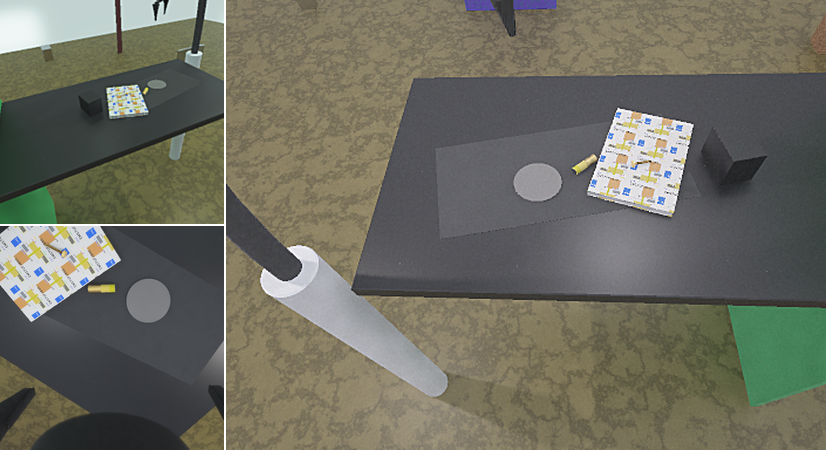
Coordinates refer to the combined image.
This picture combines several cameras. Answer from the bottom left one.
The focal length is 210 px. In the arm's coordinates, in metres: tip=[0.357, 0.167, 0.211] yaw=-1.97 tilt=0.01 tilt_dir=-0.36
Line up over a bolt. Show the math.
Bolt: pixel (62, 253)
Going straight down, the gripper lands at: (131, 302)
Offset right in the picture ~ -0.114 m
Offset up in the picture ~ 0.091 m
Picture right, in the arm's axes = (cos(yaw), sin(yaw)) = (cos(-1.97), sin(-1.97)) = (-0.389, -0.921)
Picture up, in the arm's axes = (-sin(yaw), cos(yaw)) = (0.921, -0.389)
Move = offset right * picture right + offset up * picture up = -0.114 * (-0.389, -0.921) + 0.091 * (0.921, -0.389) = (0.128, 0.070) m
Goal = tip + move = (0.357, 0.167) + (0.128, 0.070) = (0.485, 0.237) m
Length of the move = sqrt(0.128**2 + 0.070**2) = 0.146 m
Lined up already (within 0.02 m)? 0.146 >= 0.02, so no
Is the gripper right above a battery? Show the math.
Battery: pixel (101, 288)
Going straight down, the gripper lands at: (131, 302)
Offset right in the picture ~ -0.053 m
Offset up in the picture ~ 0.029 m
Picture right, in the arm's axes = (cos(yaw), sin(yaw)) = (cos(-1.97), sin(-1.97)) = (-0.389, -0.921)
Picture up, in the arm's axes = (-sin(yaw), cos(yaw)) = (0.921, -0.389)
Move = offset right * picture right + offset up * picture up = -0.053 * (-0.389, -0.921) + 0.029 * (0.921, -0.389) = (0.047, 0.038) m
Goal = tip + move = (0.357, 0.167) + (0.047, 0.038) = (0.404, 0.205) m
Length of the move = sqrt(0.047**2 + 0.038**2) = 0.060 m
Lined up (within 0.02 m)? 0.060 >= 0.02, so no
